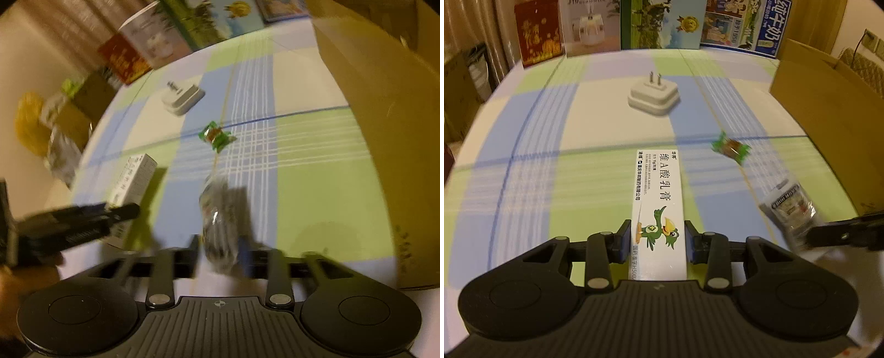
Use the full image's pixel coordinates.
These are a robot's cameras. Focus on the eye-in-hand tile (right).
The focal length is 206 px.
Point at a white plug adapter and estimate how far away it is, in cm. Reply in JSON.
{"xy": [654, 95], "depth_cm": 26.0}
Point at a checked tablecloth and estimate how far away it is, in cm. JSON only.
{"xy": [540, 165], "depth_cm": 21.6}
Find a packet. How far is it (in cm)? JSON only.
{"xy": [790, 206], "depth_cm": 17.4}
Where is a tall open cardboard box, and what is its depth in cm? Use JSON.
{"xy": [829, 116], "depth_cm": 22.6}
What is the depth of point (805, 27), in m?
0.490
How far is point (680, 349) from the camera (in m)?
0.035
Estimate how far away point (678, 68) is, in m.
0.375
